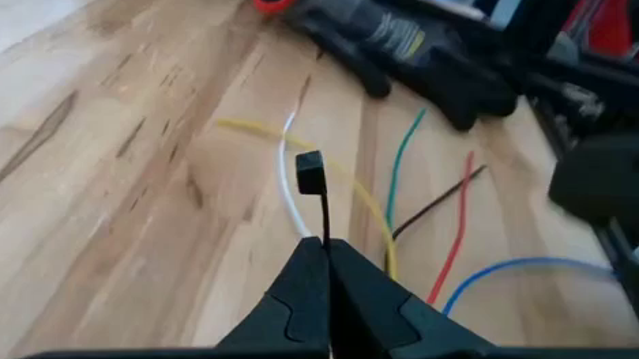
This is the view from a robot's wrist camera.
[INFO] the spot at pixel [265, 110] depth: 275 millimeters
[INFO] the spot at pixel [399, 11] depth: 383 millimeters
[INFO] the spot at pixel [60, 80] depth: 243 millimeters
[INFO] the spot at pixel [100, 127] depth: 222 millimeters
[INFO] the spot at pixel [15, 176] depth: 183 millimeters
